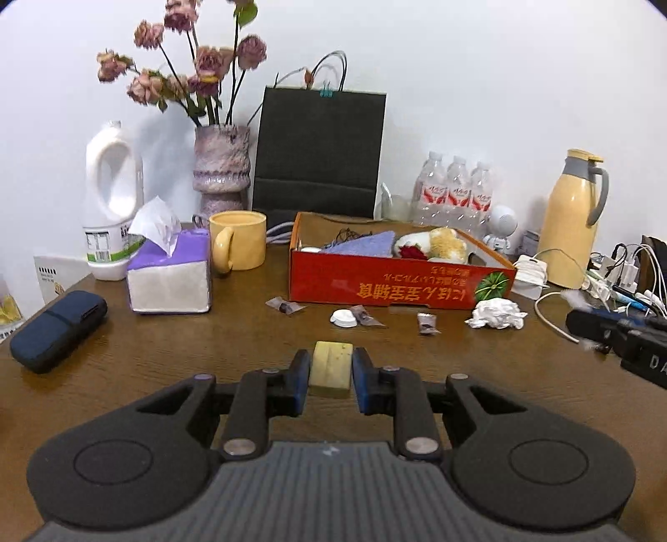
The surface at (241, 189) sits 24.5 inches from the camera.
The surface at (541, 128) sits 24.3 inches from the camera.
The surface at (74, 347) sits 9.5 inches from the camera.
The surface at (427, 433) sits 2.5 inches from the camera.
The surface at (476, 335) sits 14.1 inches from the camera.
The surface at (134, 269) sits 11.6 inches from the camera.
